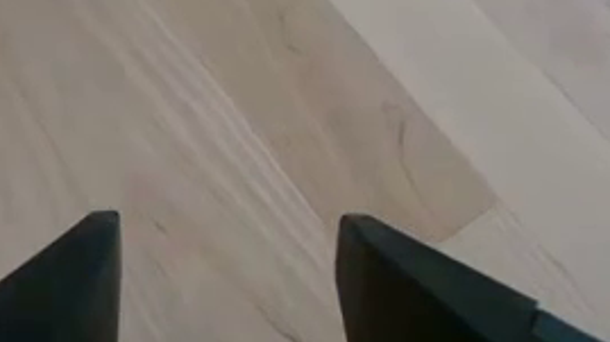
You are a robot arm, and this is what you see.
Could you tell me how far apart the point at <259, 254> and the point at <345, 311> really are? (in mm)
64 mm or so.
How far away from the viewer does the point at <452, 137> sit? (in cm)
21 cm.
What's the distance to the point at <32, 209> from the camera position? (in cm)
15 cm or so.
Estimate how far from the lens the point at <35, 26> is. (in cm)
Looks like 17 cm.
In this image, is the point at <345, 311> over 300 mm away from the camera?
no
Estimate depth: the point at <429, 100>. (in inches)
That's 8 in.
